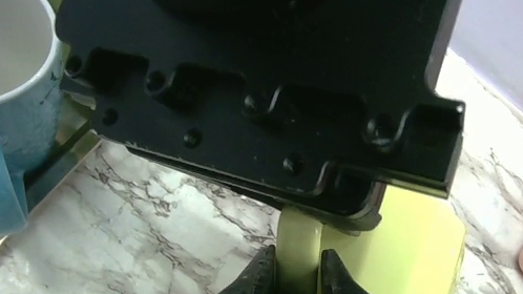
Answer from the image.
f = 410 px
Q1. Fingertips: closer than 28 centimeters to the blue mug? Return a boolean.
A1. True

